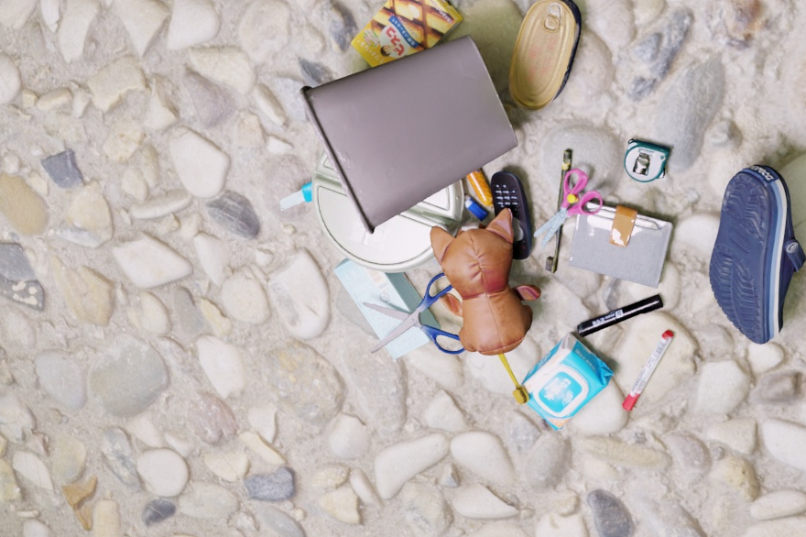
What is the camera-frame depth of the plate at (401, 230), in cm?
120.6
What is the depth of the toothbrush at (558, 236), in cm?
117.5
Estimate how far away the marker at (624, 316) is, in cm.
119.6
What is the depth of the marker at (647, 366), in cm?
121.2
